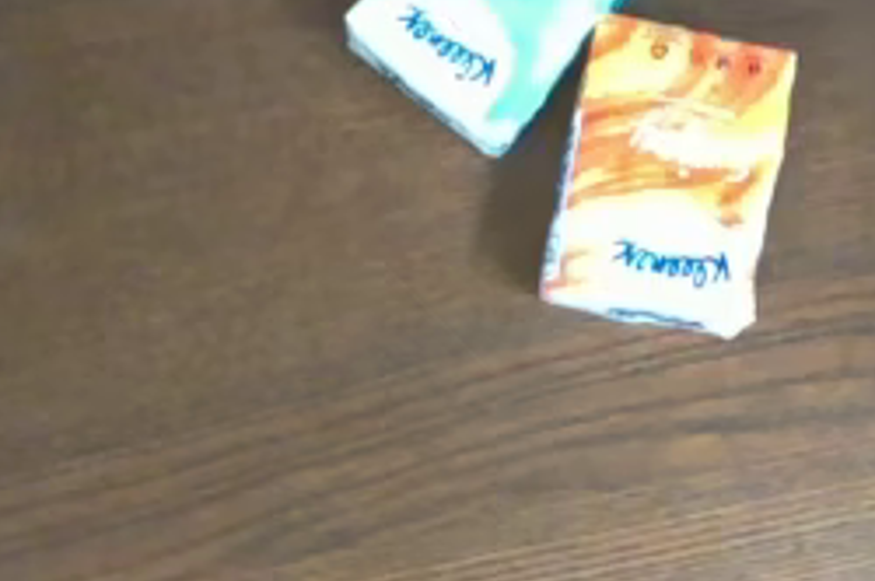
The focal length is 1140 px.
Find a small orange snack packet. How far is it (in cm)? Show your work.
Pixel: (687, 89)
Edge pixels: (642, 321), (703, 33)
Size in pixels = √((703 - 642)² + (321 - 33)²) = 294 px
Actual size ≈ 7.6 cm
Distance = focal length × actual size / size in pixels = 1140 × 7.6 / 294 = 29.5 cm
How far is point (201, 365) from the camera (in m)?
0.30
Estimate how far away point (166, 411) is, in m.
0.29
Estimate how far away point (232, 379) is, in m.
0.30
